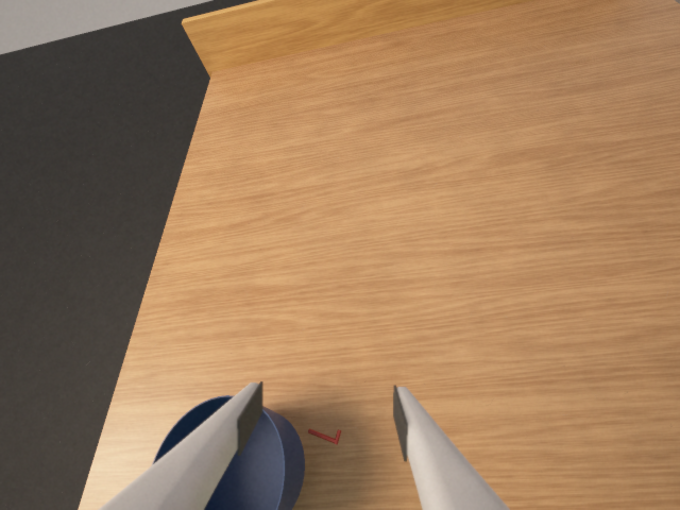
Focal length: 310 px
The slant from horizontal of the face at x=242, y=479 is 0 degrees.
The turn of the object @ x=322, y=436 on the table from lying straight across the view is 19 degrees.
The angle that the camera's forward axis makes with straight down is 32 degrees.
